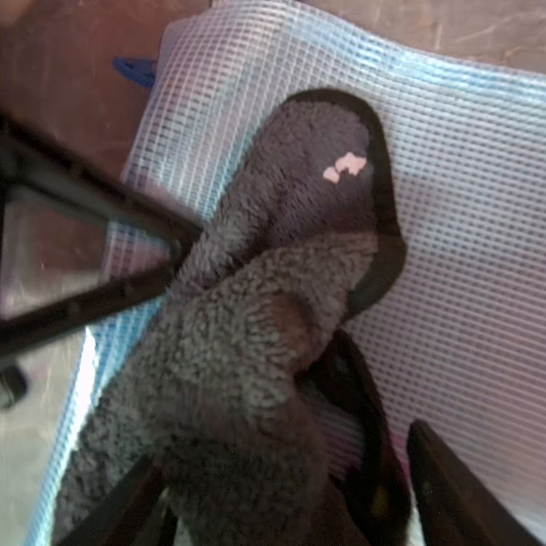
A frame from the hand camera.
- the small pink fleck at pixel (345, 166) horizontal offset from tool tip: Right: 17mm.
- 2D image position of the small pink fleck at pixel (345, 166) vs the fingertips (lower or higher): Higher.
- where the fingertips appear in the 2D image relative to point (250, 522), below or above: Above.
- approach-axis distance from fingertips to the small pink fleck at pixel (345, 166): 52mm.
